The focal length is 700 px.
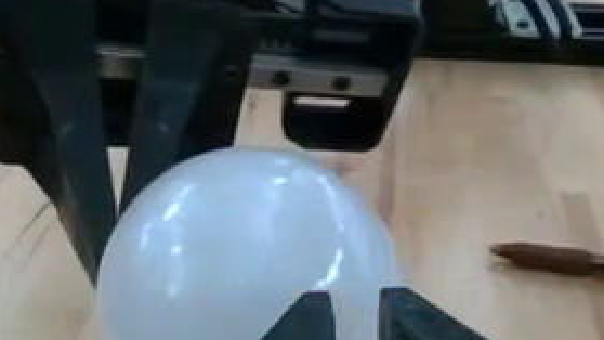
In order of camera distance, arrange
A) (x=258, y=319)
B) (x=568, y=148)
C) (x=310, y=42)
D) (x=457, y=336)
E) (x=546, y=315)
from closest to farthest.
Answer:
(x=457, y=336)
(x=258, y=319)
(x=310, y=42)
(x=546, y=315)
(x=568, y=148)

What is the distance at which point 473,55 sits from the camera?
512mm

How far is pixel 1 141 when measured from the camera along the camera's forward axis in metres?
0.197

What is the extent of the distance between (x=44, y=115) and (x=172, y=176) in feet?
0.197

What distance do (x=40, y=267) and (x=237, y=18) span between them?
19.8 cm

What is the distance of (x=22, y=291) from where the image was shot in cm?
31.9

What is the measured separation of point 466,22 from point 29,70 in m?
0.397

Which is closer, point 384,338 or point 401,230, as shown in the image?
point 384,338

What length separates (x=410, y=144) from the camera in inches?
16.51

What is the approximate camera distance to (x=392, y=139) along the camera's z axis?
42.4 cm

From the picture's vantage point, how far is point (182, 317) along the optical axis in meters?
0.115

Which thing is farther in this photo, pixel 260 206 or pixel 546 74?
pixel 546 74

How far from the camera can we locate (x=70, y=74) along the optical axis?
0.175 meters

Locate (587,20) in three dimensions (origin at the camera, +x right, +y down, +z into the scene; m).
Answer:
(0.216, -0.112, 0.540)

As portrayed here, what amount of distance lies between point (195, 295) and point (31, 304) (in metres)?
0.225

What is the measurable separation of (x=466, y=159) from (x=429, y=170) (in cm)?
2.5

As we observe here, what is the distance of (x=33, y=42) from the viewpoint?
0.575 ft

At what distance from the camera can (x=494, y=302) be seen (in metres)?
0.309

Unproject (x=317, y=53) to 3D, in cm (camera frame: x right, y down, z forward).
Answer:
(0.5, -3.6, 22.4)

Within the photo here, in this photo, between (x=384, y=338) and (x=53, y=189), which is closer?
(x=384, y=338)

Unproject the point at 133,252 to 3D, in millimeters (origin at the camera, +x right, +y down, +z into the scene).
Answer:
(-30, 15, 124)

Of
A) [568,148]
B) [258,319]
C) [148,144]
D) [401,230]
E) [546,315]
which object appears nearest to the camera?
[258,319]

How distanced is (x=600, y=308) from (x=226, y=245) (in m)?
0.239
